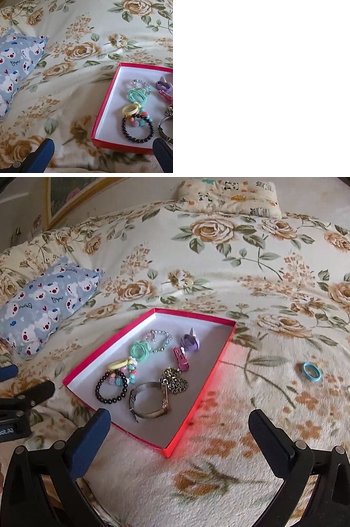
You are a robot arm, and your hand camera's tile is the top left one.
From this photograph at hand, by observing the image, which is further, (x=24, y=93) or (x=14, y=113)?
(x=24, y=93)

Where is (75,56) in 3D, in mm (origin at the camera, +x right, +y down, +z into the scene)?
(-58, -152, 597)

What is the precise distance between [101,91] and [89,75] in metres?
0.120

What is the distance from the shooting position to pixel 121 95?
0.969 feet

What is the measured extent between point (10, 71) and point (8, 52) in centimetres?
9.9

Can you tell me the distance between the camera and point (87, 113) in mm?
268

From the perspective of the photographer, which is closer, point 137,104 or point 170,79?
point 137,104

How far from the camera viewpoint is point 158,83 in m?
0.295

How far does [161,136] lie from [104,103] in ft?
0.440

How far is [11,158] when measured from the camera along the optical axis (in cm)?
22.6

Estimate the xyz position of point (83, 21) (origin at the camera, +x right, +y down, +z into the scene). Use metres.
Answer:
(-0.025, -0.350, 0.575)

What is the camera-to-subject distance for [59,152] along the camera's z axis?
22.5 cm

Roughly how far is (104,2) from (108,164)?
2.251 ft

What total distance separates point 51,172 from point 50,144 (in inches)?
6.09

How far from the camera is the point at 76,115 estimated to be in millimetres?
275

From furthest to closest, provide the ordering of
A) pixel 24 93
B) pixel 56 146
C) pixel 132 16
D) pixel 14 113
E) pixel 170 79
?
pixel 132 16 → pixel 24 93 → pixel 14 113 → pixel 170 79 → pixel 56 146

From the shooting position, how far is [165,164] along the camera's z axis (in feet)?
0.210

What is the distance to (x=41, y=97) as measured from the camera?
39.8 centimetres

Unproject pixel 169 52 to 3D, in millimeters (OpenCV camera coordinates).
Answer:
(393, -187, 472)

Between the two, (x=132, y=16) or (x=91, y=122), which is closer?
(x=91, y=122)

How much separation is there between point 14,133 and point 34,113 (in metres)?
0.092

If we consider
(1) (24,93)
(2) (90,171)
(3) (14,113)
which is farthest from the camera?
(1) (24,93)

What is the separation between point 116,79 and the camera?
0.341 metres
